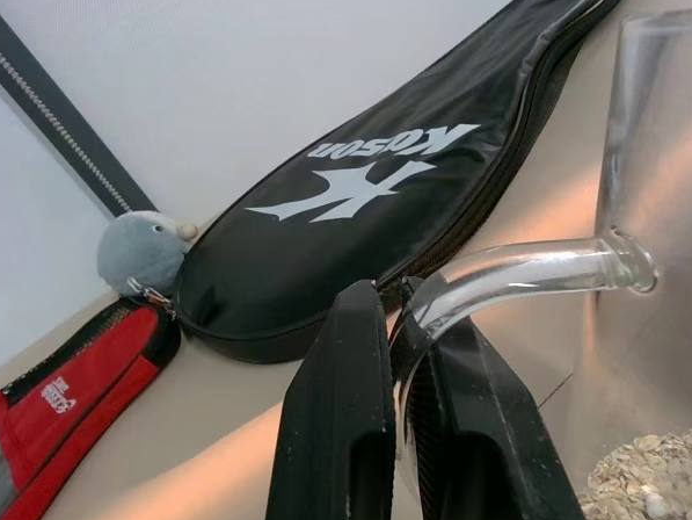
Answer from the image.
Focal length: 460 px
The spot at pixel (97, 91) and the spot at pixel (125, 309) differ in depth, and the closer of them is the spot at pixel (125, 309).
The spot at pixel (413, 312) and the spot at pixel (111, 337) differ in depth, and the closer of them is the spot at pixel (413, 312).
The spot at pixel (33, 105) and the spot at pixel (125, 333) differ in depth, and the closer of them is the spot at pixel (125, 333).
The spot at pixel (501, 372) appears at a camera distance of 68 millimetres.
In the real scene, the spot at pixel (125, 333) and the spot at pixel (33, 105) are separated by 424 millimetres, point to point.
